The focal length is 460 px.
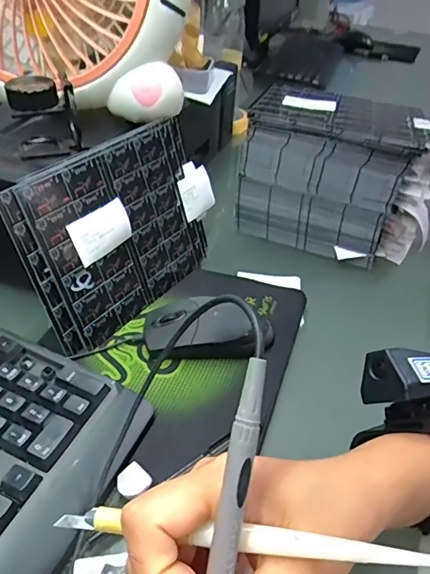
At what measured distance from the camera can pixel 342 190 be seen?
19.80 inches

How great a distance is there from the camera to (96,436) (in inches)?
11.92

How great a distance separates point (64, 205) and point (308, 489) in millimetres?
278

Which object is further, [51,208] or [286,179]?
[286,179]

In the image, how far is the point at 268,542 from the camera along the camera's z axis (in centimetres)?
16.6

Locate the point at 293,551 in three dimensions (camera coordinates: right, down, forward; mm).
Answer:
(30, 99, 164)

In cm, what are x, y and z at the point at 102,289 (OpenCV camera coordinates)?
(-9.8, 0.3, 39.9)

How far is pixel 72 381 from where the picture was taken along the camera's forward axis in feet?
1.075

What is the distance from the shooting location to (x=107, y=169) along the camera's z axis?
0.392 metres

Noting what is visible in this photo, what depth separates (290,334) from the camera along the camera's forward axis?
1.421 ft

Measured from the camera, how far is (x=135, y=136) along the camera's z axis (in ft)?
1.370

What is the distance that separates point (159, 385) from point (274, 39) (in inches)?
48.95

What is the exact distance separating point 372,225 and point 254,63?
0.787m

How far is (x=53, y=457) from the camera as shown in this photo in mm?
284

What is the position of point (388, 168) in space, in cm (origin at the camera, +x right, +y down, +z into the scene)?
(17.5, -11.8, 47.8)

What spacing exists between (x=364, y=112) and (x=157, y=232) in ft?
0.870

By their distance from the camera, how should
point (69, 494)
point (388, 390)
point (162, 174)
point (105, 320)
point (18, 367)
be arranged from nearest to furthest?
point (388, 390), point (69, 494), point (18, 367), point (105, 320), point (162, 174)

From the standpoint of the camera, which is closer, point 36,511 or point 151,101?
point 36,511

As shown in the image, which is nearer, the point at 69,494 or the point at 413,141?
the point at 69,494

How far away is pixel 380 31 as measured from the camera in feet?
7.084

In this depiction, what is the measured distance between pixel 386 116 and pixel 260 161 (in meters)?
0.139

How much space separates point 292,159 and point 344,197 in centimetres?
6.9

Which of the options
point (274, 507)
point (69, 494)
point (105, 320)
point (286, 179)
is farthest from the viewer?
point (286, 179)
